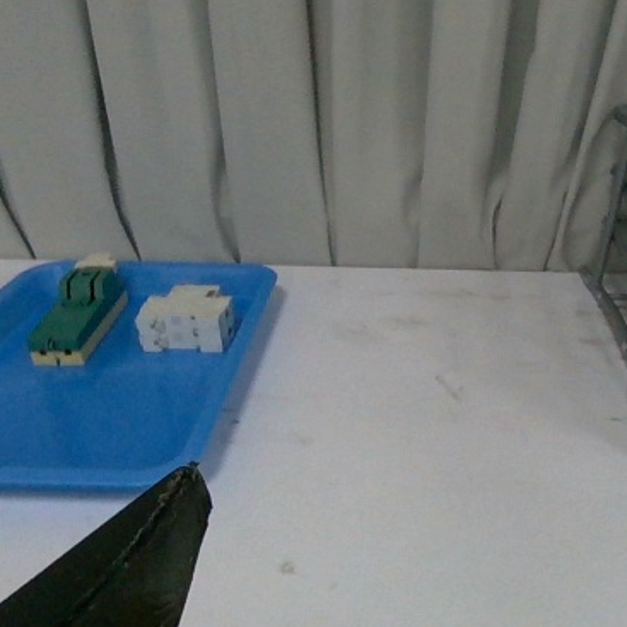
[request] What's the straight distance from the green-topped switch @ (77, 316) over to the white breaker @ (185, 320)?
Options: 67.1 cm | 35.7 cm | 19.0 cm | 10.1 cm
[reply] 10.1 cm
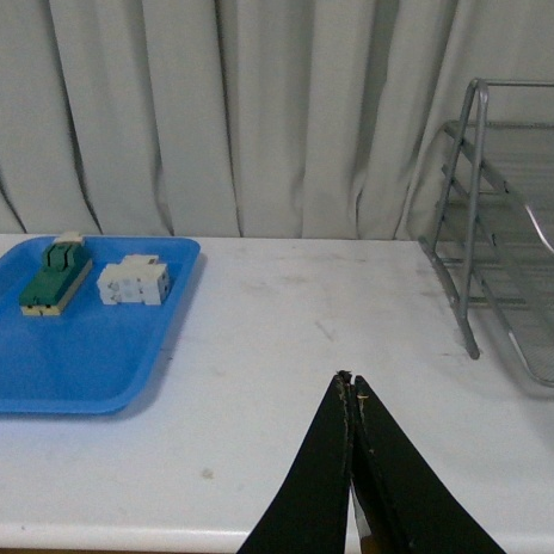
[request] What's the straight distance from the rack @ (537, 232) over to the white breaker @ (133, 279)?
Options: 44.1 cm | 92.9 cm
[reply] 44.1 cm
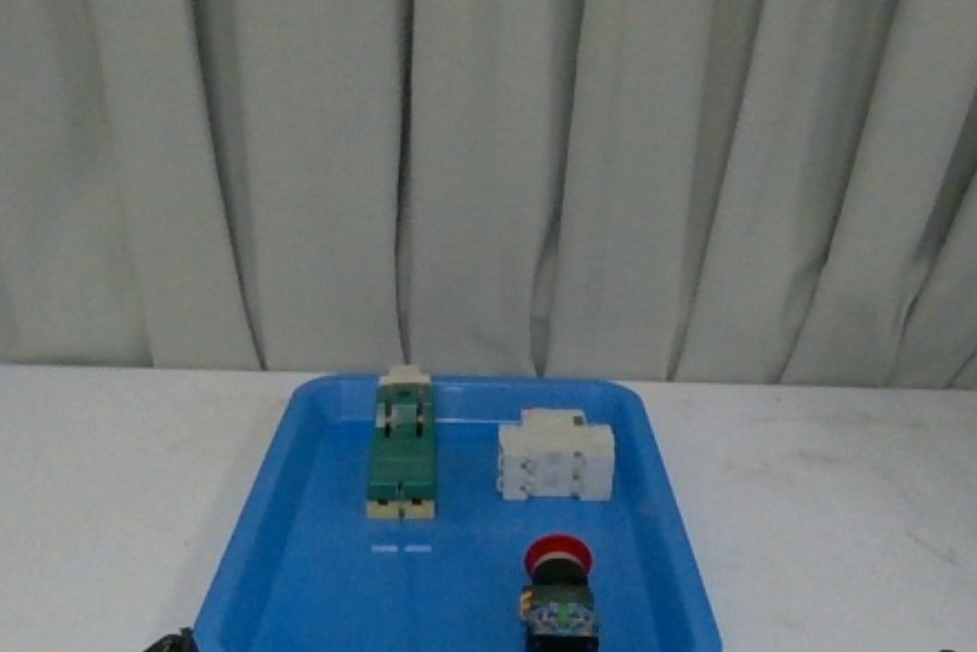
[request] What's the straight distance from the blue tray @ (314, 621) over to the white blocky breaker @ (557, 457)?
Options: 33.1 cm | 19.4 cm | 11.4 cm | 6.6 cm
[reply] 19.4 cm
